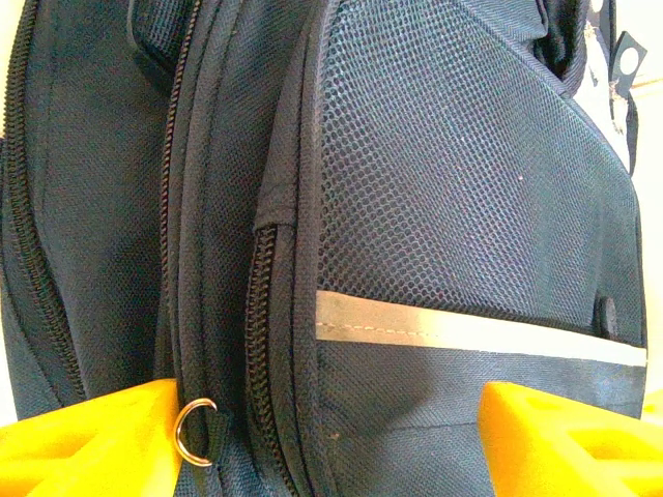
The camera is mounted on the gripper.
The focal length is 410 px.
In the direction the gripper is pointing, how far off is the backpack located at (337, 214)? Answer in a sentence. The forward distance from the fingertips along the gripper's axis to the backpack is 1.3 cm.
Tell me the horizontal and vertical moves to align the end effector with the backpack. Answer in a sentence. Relative to where the gripper currently aims, the backpack lies 0.0 cm to the right and 4.0 cm up.
